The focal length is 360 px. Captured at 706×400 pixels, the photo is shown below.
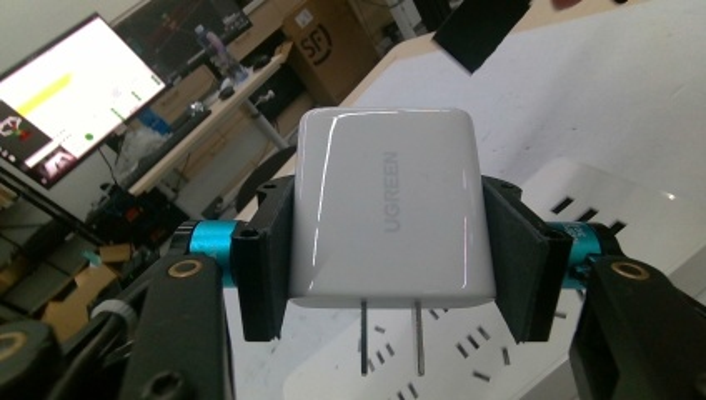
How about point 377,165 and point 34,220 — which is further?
point 34,220

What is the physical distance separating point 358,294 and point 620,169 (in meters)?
0.216

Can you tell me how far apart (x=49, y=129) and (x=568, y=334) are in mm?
1708

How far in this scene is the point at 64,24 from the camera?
91.69 inches

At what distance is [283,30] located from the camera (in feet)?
7.703

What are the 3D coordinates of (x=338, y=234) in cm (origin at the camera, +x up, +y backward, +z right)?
(-0.8, -8.5, -0.3)

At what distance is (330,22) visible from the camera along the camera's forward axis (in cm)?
247.4

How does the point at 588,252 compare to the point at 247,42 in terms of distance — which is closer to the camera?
the point at 588,252

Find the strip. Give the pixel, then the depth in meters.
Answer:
[585,207], 0.182 meters

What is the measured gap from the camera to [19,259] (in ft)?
7.645

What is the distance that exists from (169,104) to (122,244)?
3.185 feet

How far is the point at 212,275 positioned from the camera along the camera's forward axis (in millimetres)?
64

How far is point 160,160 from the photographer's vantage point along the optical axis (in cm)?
133.3

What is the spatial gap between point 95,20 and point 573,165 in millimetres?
1738

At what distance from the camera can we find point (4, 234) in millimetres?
2369

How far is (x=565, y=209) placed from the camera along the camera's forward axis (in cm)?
18.7

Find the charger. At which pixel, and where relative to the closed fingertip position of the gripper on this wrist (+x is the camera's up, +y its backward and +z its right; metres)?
(387, 207), offset (0.000, 0.026, -0.002)

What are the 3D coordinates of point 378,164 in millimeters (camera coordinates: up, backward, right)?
(9, -86, 6)

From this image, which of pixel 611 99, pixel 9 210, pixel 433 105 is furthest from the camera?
pixel 9 210
